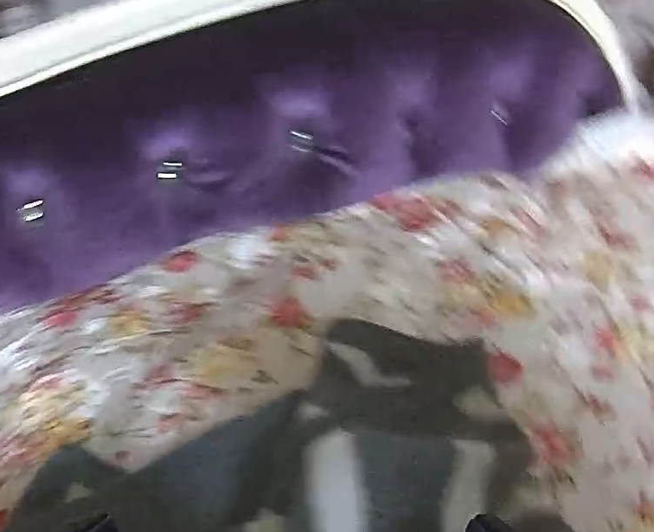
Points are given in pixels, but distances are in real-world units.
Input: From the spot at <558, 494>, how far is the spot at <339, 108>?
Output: About 12.4 inches.
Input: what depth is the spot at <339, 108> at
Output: That's 17.9 inches.
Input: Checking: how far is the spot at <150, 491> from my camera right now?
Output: 8.7 inches or so.
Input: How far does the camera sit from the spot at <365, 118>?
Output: The camera is 18.3 inches from the spot at <365, 118>.
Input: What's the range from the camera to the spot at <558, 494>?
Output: Somewhere near 8.8 inches.
